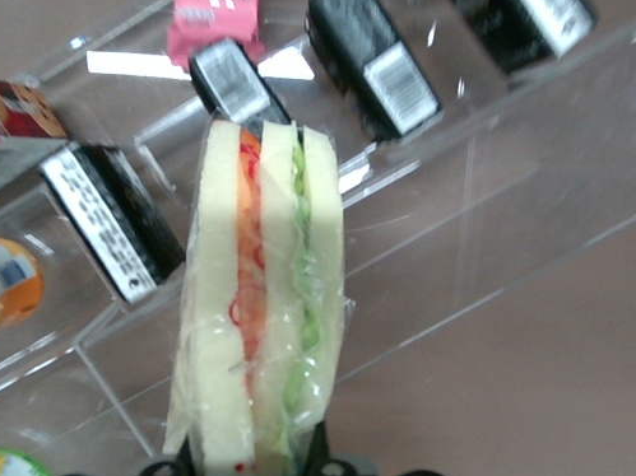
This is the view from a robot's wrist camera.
1. Are the camera and the sandwich at (x=258, y=298) more than 6 centimetres apart?
Yes.
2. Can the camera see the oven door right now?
No.
3. Estimate the camera's range to the surface at (x=490, y=89).
The camera is 34.2 centimetres from the surface at (x=490, y=89).
4. For my depth test, please say which of the surface at (x=222, y=329) and the surface at (x=72, y=391) is the farther object.
That would be the surface at (x=72, y=391).
